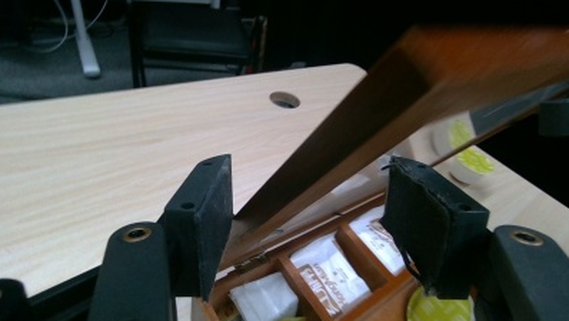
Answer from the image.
Looking at this photo, is the spot at pixel x=163, y=67 or the spot at pixel x=365, y=270 farther from where the picture was taken?
spot at pixel x=163, y=67
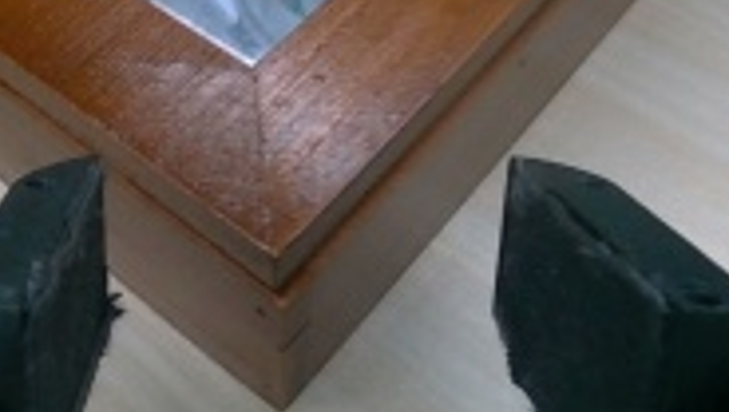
Looking at this photo, is the spot at pixel x=707, y=334 or the spot at pixel x=485, y=93 farther from where the picture was taken?
spot at pixel x=485, y=93
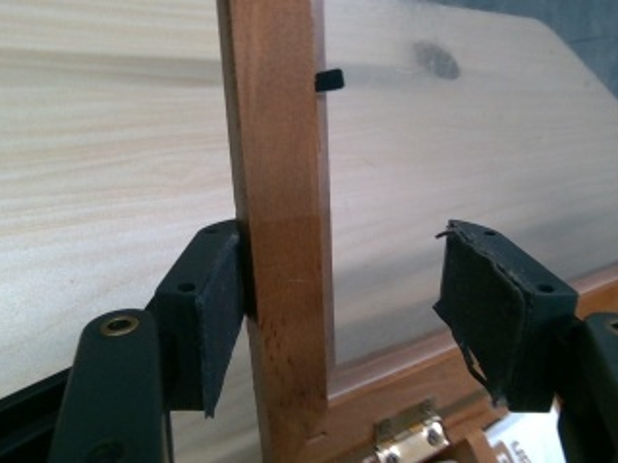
Looking at this photo, is the spot at pixel x=298, y=379 or the spot at pixel x=396, y=319 farther from where the picture was taken?
spot at pixel x=396, y=319
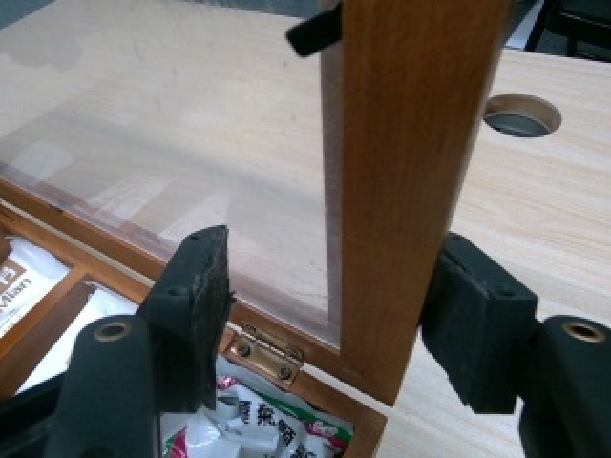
Looking at this photo, is the spot at pixel x=464, y=317 or the spot at pixel x=281, y=327 farther from where the picture was taken?
spot at pixel x=281, y=327
